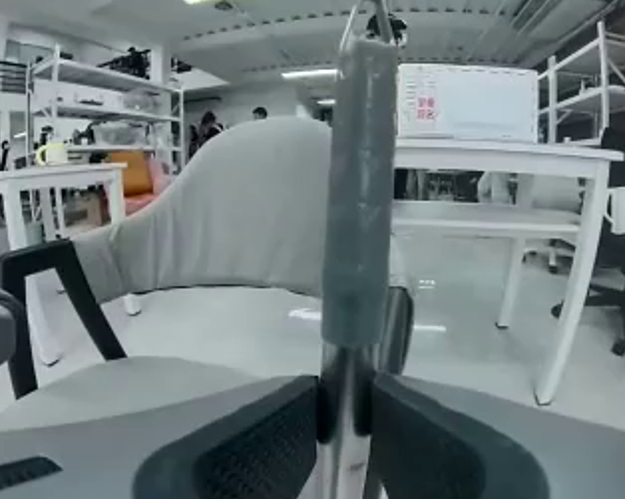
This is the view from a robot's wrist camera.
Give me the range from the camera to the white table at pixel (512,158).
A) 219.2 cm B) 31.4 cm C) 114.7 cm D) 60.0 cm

D) 60.0 cm

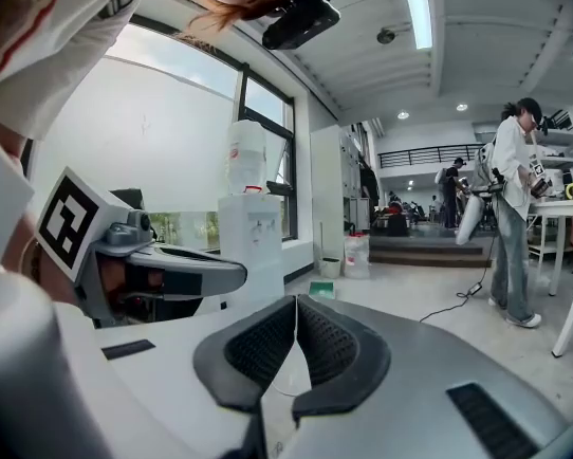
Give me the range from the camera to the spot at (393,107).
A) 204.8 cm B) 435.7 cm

A) 204.8 cm

